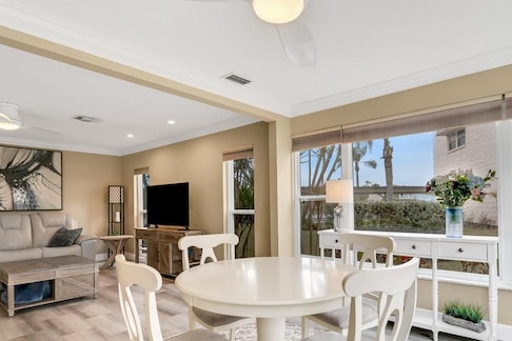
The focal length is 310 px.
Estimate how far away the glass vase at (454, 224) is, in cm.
285.5
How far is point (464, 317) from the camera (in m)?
2.780
